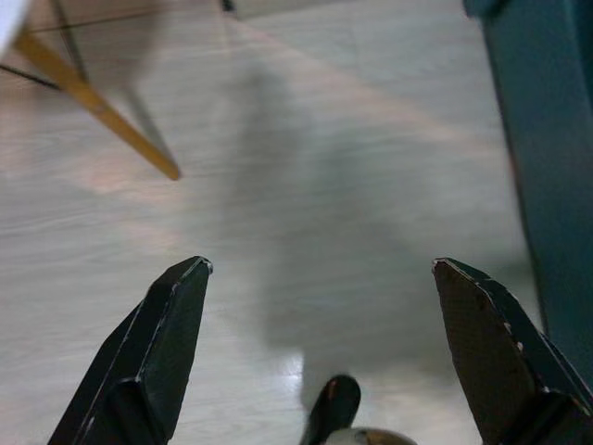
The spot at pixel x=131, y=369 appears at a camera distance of 6.8 centimetres.
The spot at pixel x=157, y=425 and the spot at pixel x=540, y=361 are 7.4 centimetres apart.
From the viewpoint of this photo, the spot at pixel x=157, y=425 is 7.4 centimetres away.
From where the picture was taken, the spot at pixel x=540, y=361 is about 6.8 centimetres away.
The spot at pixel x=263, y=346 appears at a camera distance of 64.6 centimetres.
